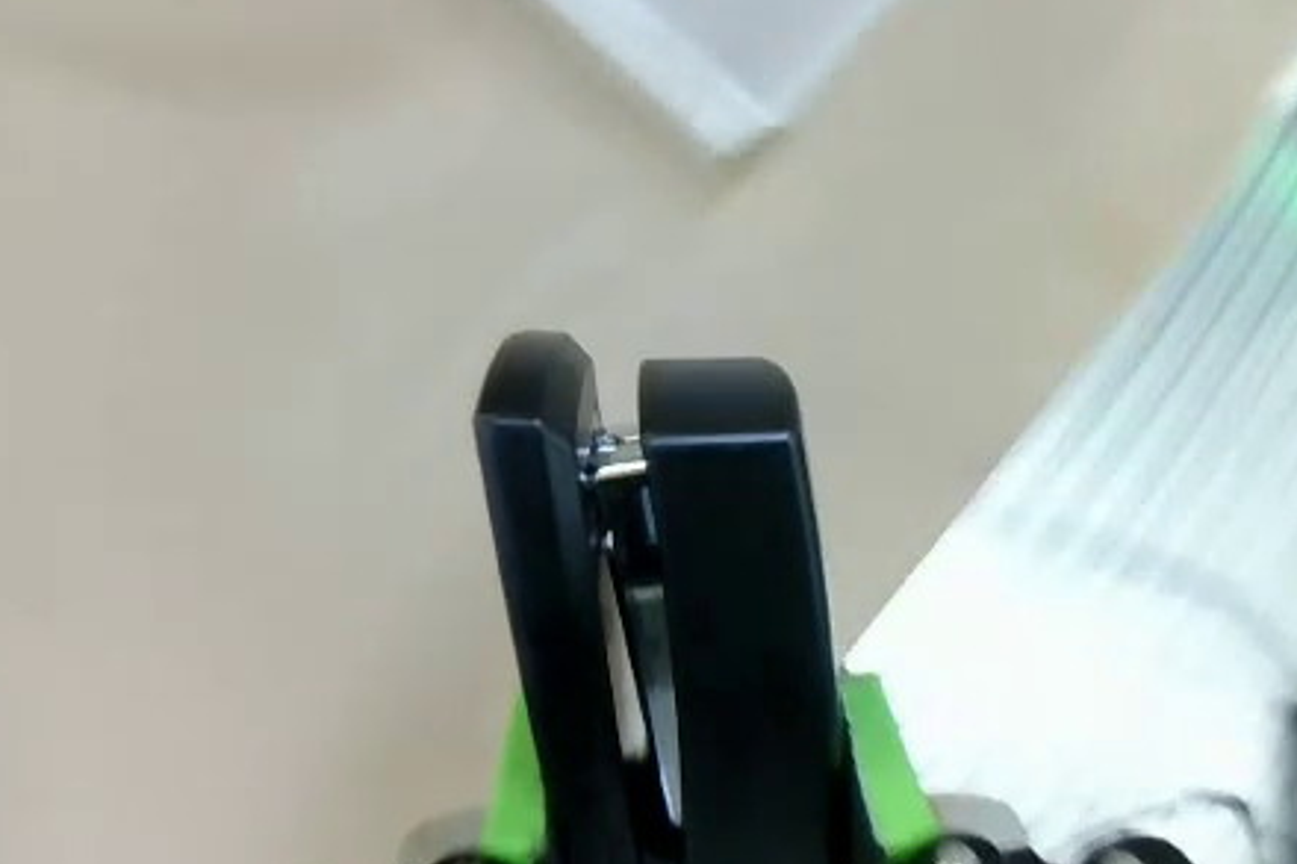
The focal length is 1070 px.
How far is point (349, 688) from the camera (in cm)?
41.0
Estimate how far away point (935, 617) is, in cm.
59.7
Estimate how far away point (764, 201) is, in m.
0.451
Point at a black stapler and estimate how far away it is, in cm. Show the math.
Position in the image: (711, 588)
Opposite edges: (532, 725), (835, 678)
Size in pixels = √((835 − 532)² + (725 − 678)²) = 307 px
True size ≈ 3.7 cm
Distance = focal length × true size ÷ size in pixels = 1070 × 3.7 ÷ 307 = 12.9 cm
